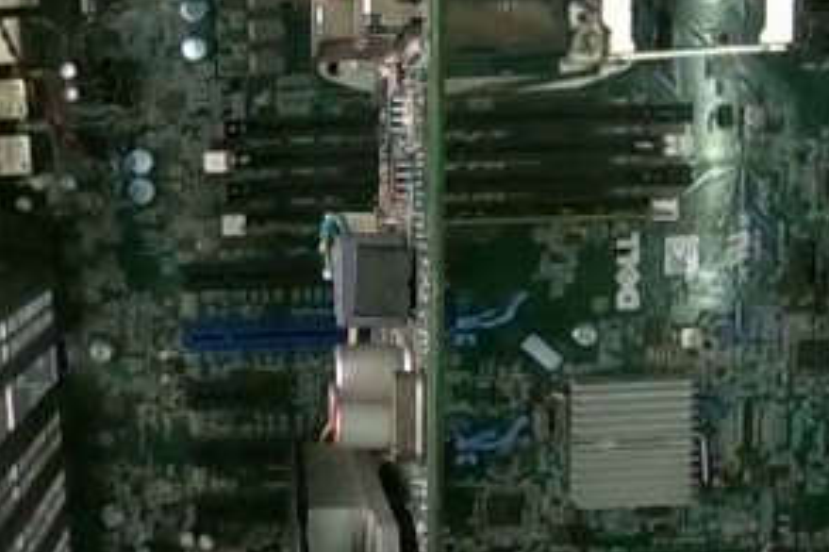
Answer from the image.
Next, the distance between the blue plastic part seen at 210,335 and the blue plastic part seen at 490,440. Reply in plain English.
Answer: 10.0 cm
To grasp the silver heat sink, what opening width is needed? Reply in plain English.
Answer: Around 4.4 cm, I'd say.
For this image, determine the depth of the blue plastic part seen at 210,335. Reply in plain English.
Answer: Close to 37.7 cm.
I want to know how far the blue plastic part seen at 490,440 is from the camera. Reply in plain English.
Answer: Roughly 37.3 cm.
